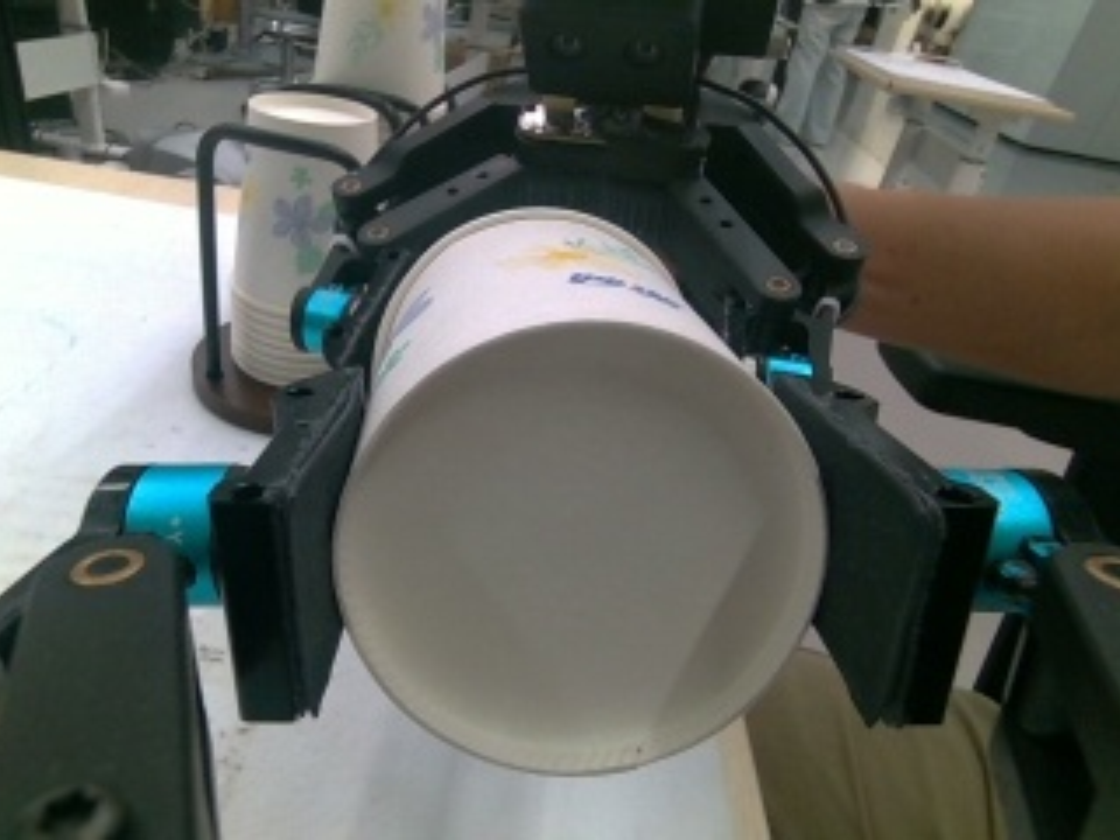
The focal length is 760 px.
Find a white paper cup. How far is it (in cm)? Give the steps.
Position in the image: (582, 544)
Edge pixels: (361, 448), (825, 554)
Span in the image = √((825 − 361)² + (554 − 448)²) = 476 px
Physical span ≈ 5.3 cm
Distance = focal length × physical span ÷ span in the image = 760 × 5.3 ÷ 476 = 8.5 cm
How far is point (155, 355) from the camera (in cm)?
38.5
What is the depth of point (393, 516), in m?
0.08
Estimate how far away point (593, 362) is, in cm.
8.0
